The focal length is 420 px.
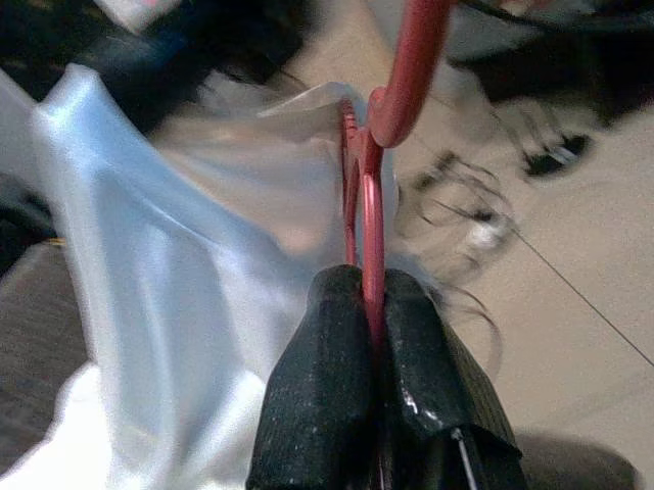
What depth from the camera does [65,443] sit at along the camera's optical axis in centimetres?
29.4

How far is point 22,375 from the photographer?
0.509 meters

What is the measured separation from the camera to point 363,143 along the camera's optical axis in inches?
3.09

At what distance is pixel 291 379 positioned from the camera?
0.062 meters

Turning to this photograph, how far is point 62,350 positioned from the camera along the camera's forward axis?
0.536 meters

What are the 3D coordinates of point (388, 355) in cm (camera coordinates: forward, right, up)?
(6.5, 1.0, -1.7)

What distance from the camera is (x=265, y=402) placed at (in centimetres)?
6.2

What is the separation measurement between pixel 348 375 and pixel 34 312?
0.619 meters

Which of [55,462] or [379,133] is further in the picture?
[55,462]

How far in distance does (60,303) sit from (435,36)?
0.634m

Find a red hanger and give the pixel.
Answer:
(372,194)

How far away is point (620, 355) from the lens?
844 millimetres

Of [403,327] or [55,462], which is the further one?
[55,462]

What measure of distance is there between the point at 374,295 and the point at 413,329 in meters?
0.011

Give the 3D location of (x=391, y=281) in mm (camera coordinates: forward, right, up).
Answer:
(79, 12, -7)

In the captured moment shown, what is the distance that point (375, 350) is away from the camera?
0.225ft

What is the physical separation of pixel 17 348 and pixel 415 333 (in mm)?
615
